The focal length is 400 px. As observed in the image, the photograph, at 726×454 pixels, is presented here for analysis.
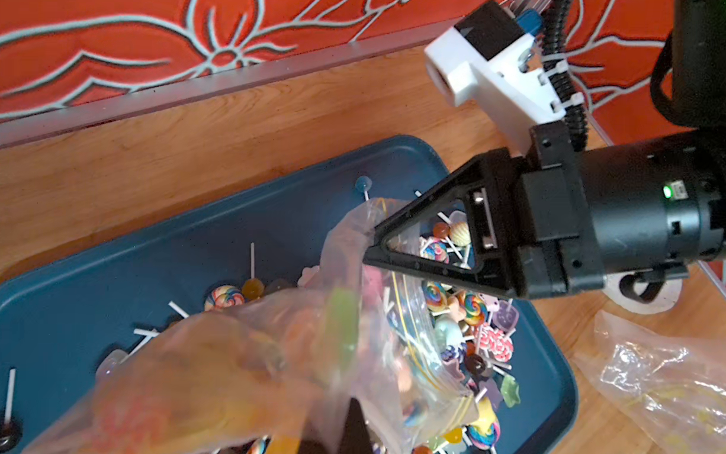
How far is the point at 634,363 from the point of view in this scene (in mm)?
321

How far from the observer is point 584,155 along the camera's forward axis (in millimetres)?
208

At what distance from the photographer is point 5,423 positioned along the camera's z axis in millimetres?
223

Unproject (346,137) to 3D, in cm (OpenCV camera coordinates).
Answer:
(-1.7, -8.4, 38.5)

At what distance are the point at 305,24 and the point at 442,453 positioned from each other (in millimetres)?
375

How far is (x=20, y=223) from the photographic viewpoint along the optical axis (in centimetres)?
26.2

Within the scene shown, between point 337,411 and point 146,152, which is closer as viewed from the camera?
point 337,411

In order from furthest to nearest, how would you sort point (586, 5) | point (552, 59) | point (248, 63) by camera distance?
point (586, 5) → point (248, 63) → point (552, 59)

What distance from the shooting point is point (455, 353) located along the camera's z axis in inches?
12.53

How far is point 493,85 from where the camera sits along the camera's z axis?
0.22 m

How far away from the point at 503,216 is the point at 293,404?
0.14m

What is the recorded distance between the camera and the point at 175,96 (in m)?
0.35

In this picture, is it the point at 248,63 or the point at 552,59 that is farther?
the point at 248,63

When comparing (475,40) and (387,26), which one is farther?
(387,26)

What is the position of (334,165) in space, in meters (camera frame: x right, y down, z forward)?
(-0.027, -0.054, 0.361)

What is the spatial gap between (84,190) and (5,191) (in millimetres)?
51

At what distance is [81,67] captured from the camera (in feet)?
0.97

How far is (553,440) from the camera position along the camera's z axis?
0.33m

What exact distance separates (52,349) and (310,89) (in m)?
0.29

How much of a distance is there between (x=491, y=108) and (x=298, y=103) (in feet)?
0.67

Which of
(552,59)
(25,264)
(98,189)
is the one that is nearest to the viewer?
(552,59)

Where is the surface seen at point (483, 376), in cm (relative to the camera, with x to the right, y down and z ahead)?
(9.2, 10.7, 32.8)

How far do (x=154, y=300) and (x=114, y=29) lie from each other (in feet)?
0.65
